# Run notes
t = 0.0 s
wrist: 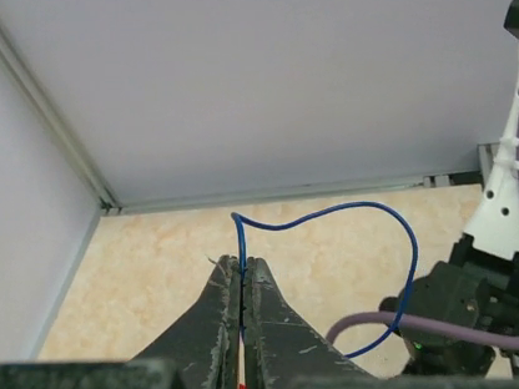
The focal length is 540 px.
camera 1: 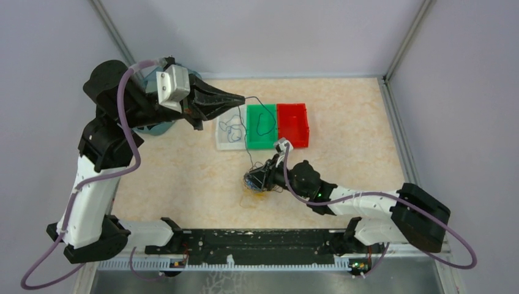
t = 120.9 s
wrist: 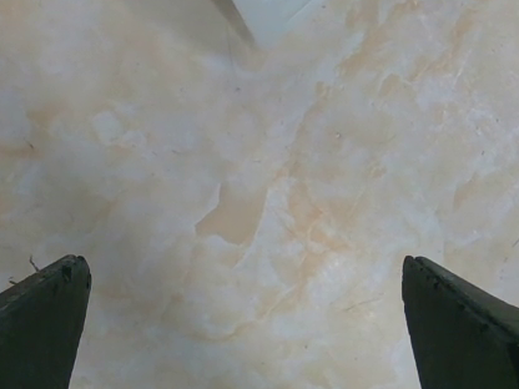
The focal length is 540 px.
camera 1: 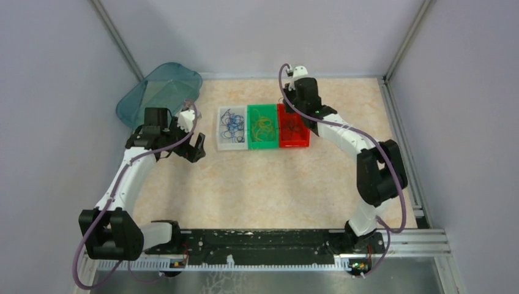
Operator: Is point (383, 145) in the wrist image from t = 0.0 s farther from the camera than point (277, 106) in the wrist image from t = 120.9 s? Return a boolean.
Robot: true
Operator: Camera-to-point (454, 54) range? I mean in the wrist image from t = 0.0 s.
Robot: 0.793 m
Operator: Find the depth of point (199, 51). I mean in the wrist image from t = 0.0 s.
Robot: 0.850 m
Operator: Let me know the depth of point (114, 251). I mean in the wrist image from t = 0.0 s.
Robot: 0.994 m
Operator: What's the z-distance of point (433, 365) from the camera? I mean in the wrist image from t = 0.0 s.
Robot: 0.376 m
